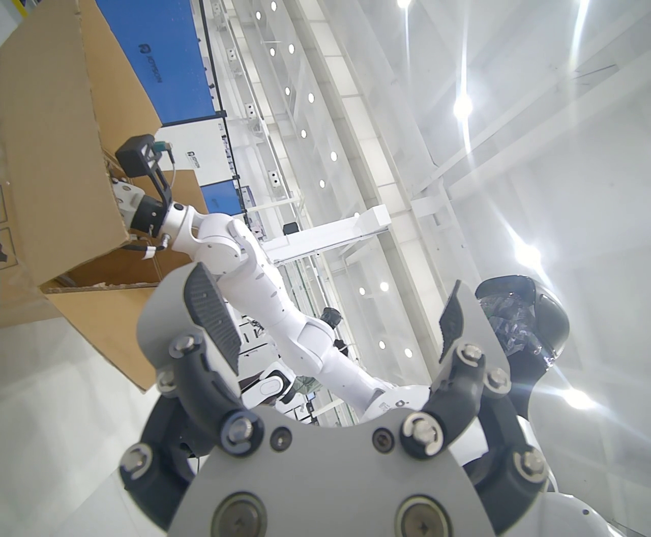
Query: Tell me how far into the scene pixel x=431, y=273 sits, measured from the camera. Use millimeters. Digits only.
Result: 4726
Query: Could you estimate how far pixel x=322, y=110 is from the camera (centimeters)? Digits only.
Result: 538.2
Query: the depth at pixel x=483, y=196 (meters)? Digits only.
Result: 3.845
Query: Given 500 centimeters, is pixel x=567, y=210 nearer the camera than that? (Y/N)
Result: Y
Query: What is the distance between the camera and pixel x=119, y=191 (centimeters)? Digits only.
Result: 34.0
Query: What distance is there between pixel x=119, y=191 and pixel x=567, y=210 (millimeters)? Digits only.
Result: 4245
